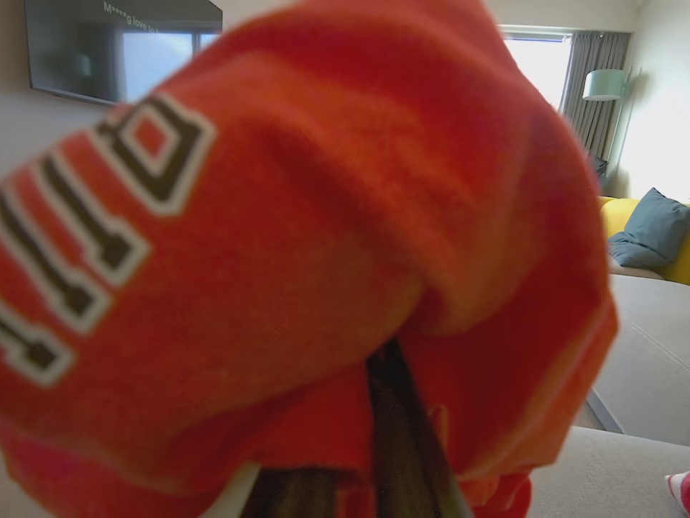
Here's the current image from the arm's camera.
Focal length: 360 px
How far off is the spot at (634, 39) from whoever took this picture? About 2.87 m.
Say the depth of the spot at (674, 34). That's 2.32 m.
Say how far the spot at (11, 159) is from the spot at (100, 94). It's about 0.46 m.
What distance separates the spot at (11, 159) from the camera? About 1.34 m from the camera.
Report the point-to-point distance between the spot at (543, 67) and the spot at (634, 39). Somewhere around 0.72 m.
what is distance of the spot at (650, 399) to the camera I'd estimate 0.75 m.
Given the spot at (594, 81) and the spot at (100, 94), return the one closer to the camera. The spot at (100, 94), by the look of it.
